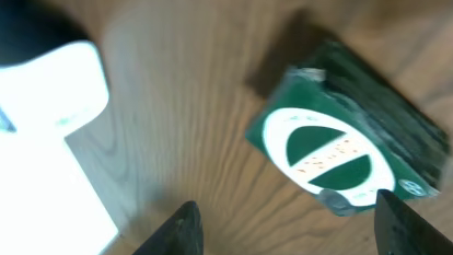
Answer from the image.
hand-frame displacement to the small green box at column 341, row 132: 2 centimeters right, 1 centimeter up and 4 centimeters forward
